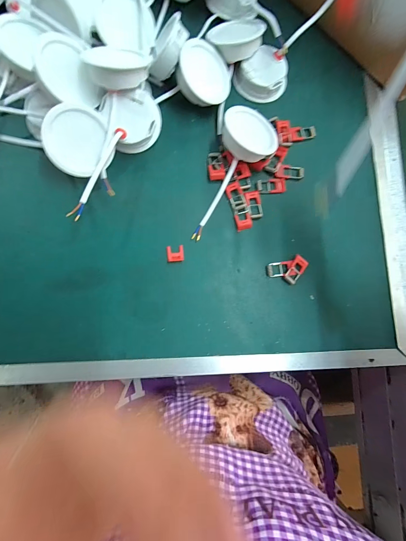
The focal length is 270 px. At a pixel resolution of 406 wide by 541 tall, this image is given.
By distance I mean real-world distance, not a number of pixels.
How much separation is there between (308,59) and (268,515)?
0.53 m

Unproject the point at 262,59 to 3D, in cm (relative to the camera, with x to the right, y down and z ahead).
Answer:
(7.7, -27.1, 35.4)

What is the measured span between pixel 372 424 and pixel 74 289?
0.48m

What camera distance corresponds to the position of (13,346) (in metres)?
0.30

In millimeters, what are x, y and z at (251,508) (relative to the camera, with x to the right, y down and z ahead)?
(37, 181, 209)

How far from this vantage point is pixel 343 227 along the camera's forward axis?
0.36m

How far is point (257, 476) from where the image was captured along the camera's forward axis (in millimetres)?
246

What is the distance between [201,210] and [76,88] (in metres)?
0.19

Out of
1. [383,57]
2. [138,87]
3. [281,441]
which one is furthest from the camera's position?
[383,57]

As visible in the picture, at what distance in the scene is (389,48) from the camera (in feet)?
1.19

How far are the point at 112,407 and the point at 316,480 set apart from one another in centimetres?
27.6

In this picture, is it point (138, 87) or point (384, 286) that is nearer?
point (138, 87)

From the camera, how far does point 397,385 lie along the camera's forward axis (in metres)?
0.38

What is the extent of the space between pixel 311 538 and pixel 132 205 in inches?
13.41

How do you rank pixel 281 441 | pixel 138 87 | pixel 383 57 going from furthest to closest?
pixel 383 57 → pixel 281 441 → pixel 138 87

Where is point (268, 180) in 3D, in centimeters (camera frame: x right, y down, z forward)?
(8.5, -11.7, 35.7)

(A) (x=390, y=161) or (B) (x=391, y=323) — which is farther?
(A) (x=390, y=161)

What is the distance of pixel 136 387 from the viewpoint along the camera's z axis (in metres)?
0.40

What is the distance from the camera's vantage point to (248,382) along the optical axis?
0.38m

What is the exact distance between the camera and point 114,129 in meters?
0.31

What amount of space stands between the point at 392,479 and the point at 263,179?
1.496ft

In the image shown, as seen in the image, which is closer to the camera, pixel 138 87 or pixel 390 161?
pixel 138 87

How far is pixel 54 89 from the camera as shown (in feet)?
0.92
